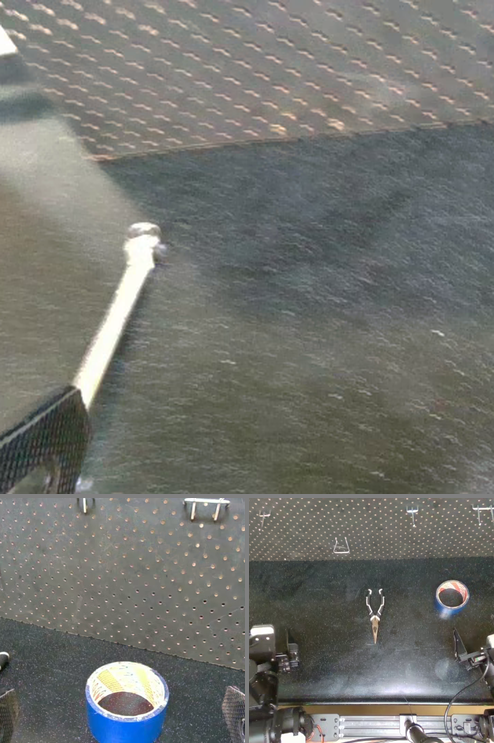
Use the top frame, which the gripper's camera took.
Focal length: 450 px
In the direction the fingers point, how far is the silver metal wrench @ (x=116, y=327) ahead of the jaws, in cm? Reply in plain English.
The forward distance from the fingertips along the gripper's pointing direction to the silver metal wrench @ (x=116, y=327) is 19.0 centimetres.
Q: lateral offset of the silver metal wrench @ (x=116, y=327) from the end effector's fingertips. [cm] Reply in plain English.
The left/right gap between the gripper fingers and the silver metal wrench @ (x=116, y=327) measures 14.3 centimetres to the left.
